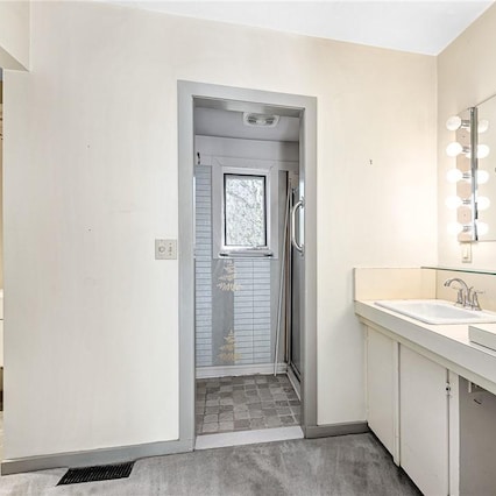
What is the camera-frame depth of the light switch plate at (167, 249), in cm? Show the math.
Edge pixels: (154, 249), (177, 249)
True size across the view: about 13.1 cm
Size in the image = 177 - 154 = 23 px
Focal length: about 330 px
Depth = focal length * true size / size in the image = 330 * 13.1 / 23 = 188.0 cm
